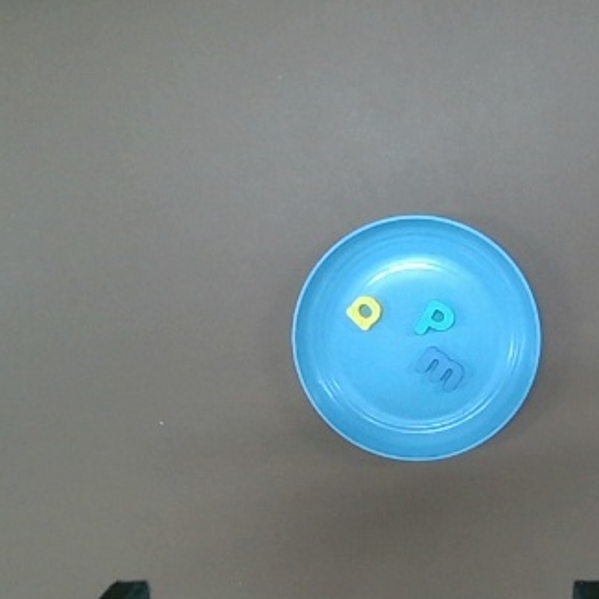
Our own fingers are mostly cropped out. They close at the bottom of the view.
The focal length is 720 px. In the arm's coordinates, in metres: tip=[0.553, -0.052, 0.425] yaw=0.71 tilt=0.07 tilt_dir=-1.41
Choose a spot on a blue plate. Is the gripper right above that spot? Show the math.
Blue plate: pixel (417, 338)
Spot straight below the gripper: (416, 326)
Offset right in the picture ≈ 0.001 m
Offset up in the picture ≈ -0.010 m
Picture right, in the arm's axes = (cos(yaw), sin(yaw)) = (cos(0.71), sin(0.71)) = (0.758, 0.652)
Picture up, in the arm's axes = (-sin(yaw), cos(yaw)) = (-0.652, 0.758)
Move = offset right · picture right + offset up · picture up = 0.001 · (0.758, 0.652) + (-0.010) · (-0.652, 0.758) = (0.007, -0.007) m
New position = tip + move = (0.553, -0.052) + (0.007, -0.007) = (0.560, -0.059) m
Distance to move = √(0.007² + (-0.007)²) = 0.010 m
Lined up (within 0.02 m)? 0.010 < 0.02, so yes
